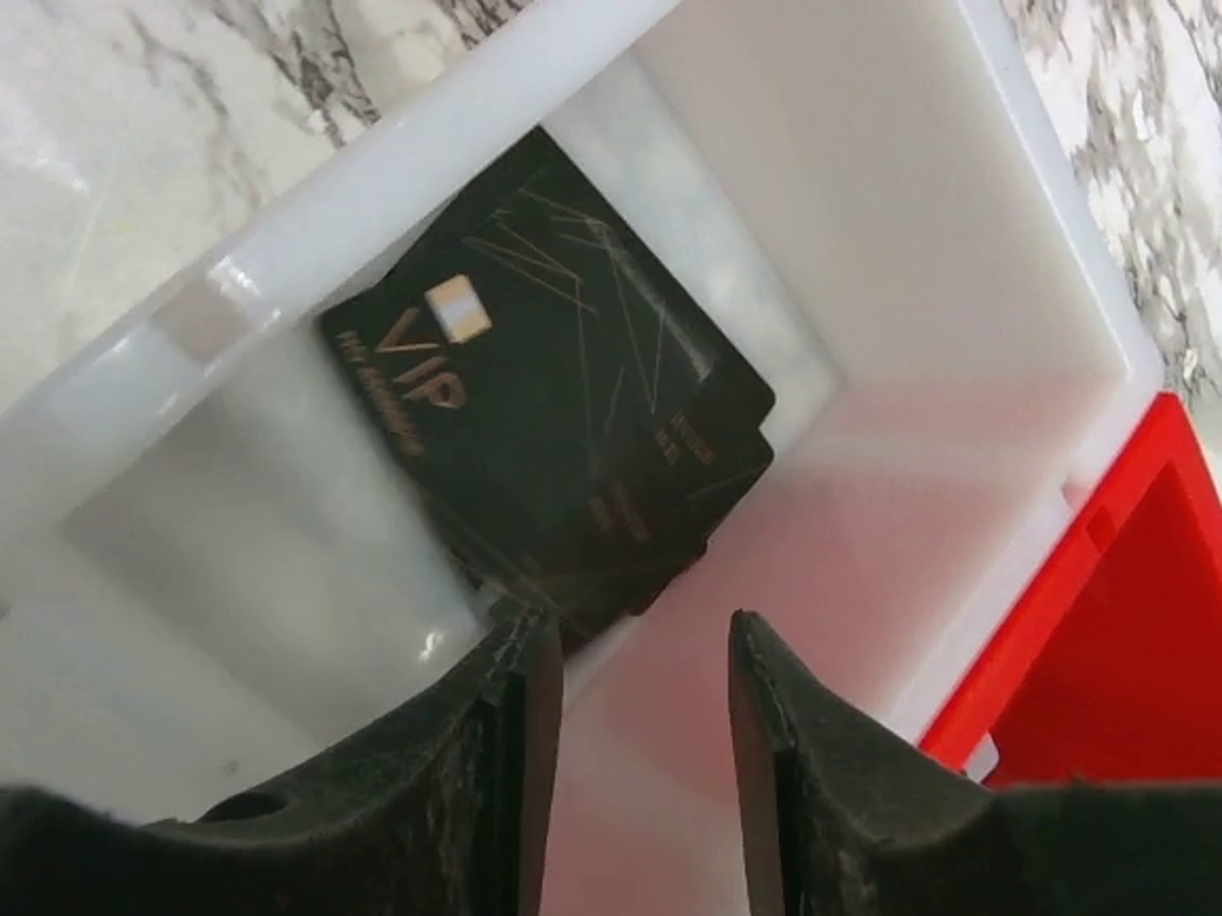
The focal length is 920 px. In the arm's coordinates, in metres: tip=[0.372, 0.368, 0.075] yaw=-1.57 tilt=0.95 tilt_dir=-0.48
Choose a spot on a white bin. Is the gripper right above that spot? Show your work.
White bin: pixel (157, 596)
Spot straight below the gripper: (524, 591)
Offset right in the picture ≈ -0.067 m
Offset up in the picture ≈ 0.005 m
Picture right, in the arm's axes = (cos(yaw), sin(yaw)) = (cos(-1.57), sin(-1.57)) = (0.001, -1.000)
Picture up, in the arm's axes = (-sin(yaw), cos(yaw)) = (1.000, 0.001)
Move = offset right × picture right + offset up × picture up = -0.067 × (0.001, -1.000) + 0.005 × (1.000, 0.001) = (0.005, 0.067) m
Target = tip + move = (0.372, 0.368) + (0.005, 0.067) = (0.377, 0.435) m
Distance to move = √(0.005² + 0.067²) = 0.067 m
Lined up (within 0.02 m)? 0.067 ≥ 0.02, so no
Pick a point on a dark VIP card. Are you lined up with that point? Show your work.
Dark VIP card: pixel (566, 402)
Spot straight below the gripper: (524, 591)
Offset right in the picture ≈ 0.009 m
Offset up in the picture ≈ 0.039 m
Picture right, in the arm's axes = (cos(yaw), sin(yaw)) = (cos(-1.57), sin(-1.57)) = (0.001, -1.000)
Picture up, in the arm's axes = (-sin(yaw), cos(yaw)) = (1.000, 0.001)
Move = offset right × picture right + offset up × picture up = 0.009 × (0.001, -1.000) + 0.039 × (1.000, 0.001) = (0.039, -0.009) m
Target = tip + move = (0.372, 0.368) + (0.039, -0.009) = (0.411, 0.359) m
Distance to move = √(0.039² + (-0.009)²) = 0.040 m
Lined up (within 0.02 m)? 0.040 ≥ 0.02, so no
